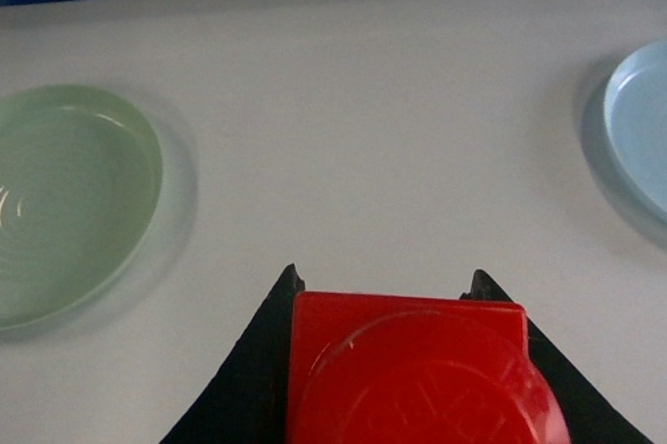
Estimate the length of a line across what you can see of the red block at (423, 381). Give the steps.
Physical size ≈ 3.1 cm
Endpoints: (288, 381), (546, 381)
Apparent size = 546 - 288 = 258 px
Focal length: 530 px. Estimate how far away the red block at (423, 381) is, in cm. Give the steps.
Depth = focal length · physical size / apparent size = 530 · 3.1 / 258 = 6.4 cm
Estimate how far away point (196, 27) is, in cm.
45.1
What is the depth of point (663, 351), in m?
0.309
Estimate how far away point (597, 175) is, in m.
0.369
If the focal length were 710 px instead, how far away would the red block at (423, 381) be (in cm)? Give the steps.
Depth = focal length · physical size / apparent size = 710 · 3.1 / 258 = 8.5 cm
